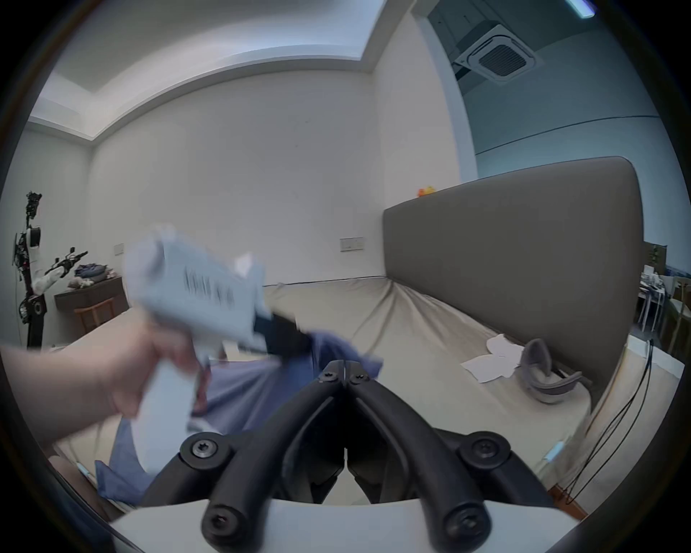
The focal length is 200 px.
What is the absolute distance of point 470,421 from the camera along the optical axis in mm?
265

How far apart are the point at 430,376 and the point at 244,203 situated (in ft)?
4.940

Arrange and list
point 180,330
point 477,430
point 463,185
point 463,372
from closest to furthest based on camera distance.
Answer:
point 180,330
point 477,430
point 463,372
point 463,185

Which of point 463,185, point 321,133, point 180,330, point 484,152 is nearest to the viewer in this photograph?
point 180,330

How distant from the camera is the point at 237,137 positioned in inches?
46.98

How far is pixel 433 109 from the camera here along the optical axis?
727 millimetres

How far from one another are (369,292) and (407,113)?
1.128 metres

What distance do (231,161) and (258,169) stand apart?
241 millimetres

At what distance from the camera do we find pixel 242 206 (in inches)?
51.66

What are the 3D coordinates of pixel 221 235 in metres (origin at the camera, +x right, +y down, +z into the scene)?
(-0.922, -0.308, 1.318)

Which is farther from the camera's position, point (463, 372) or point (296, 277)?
point (296, 277)

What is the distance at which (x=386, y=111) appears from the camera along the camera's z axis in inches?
47.24

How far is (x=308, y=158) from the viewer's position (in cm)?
133.6

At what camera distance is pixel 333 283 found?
4.545ft

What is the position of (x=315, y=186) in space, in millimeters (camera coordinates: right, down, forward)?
(-216, -656, 1388)

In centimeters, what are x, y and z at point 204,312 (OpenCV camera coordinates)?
(-10.1, 2.6, 12.3)

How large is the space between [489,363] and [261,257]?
144.6cm

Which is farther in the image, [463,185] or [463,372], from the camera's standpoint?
[463,185]

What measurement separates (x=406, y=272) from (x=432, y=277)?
273mm

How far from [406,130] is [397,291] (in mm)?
993

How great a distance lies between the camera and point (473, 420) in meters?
0.264

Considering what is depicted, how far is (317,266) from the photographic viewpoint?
1497mm

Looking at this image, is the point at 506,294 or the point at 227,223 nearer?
the point at 506,294
